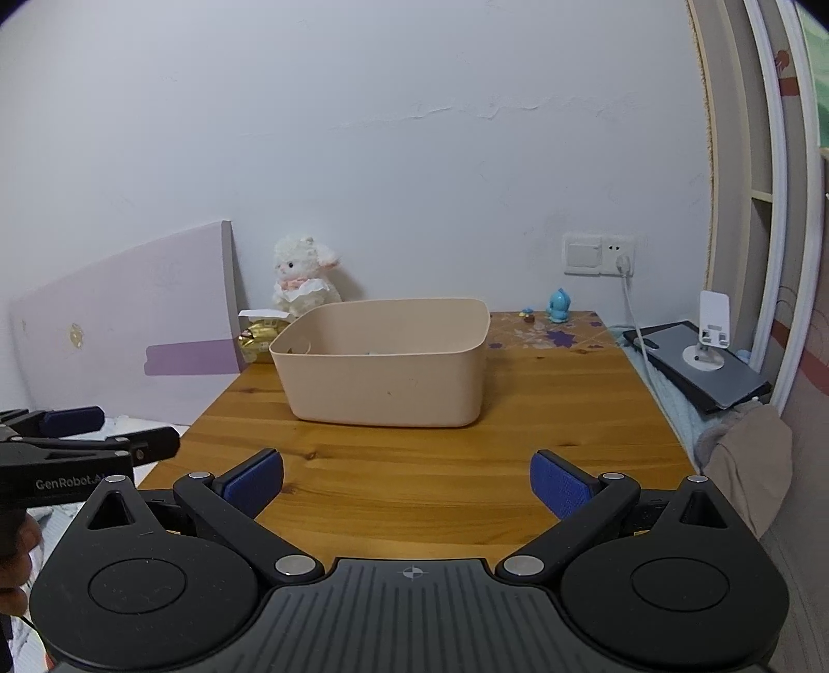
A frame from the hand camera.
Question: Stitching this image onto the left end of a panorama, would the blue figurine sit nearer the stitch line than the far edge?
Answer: yes

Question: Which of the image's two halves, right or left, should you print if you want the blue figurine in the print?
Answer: right

